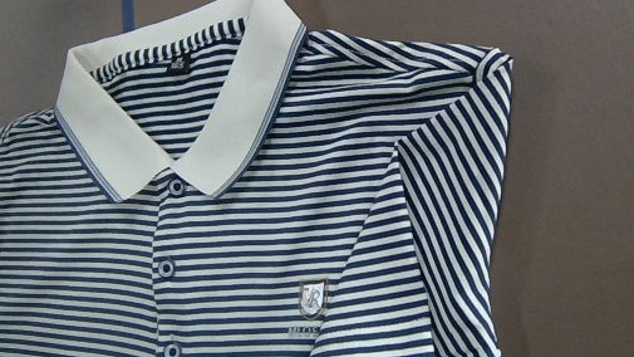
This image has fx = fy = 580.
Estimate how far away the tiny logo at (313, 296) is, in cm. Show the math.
Physical size: about 2.0 cm
Edge pixels: (313, 280), (313, 318)
Apparent size = 318 - 280 = 38 px
Depth = focal length * physical size / apparent size = 580 * 2.0 / 38 = 30.5 cm
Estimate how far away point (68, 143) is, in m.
0.396
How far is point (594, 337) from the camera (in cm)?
27.2
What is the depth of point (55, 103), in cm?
41.3
